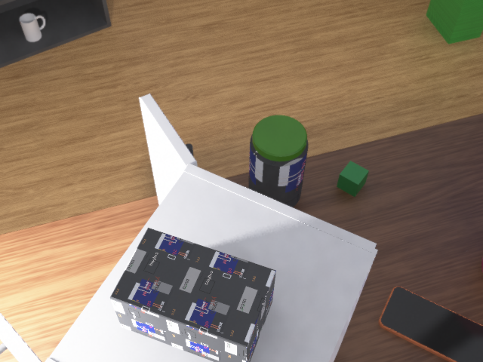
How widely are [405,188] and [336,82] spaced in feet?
4.987

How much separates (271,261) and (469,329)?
0.399 metres

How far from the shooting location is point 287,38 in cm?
258.5

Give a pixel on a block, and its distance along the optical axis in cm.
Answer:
(352, 179), 94.1 cm

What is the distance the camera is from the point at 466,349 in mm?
807

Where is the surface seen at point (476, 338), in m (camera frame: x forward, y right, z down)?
(0.816, 0.322, 0.215)

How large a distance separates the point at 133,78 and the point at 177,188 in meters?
1.897

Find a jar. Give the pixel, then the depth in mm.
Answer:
(278, 158), 830 mm

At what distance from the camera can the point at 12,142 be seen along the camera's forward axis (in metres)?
2.230

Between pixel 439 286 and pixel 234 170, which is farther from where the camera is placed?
pixel 234 170

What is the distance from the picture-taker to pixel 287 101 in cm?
236.6

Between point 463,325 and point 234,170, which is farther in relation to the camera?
point 234,170

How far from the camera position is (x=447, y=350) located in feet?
2.645

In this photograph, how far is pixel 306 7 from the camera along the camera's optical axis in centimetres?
271.2

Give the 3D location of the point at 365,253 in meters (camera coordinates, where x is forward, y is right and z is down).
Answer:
(0.584, 0.121, 0.071)

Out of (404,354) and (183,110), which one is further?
(183,110)

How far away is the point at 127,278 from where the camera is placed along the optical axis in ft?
1.623

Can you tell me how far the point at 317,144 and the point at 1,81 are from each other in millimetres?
1298

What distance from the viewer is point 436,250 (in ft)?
2.971
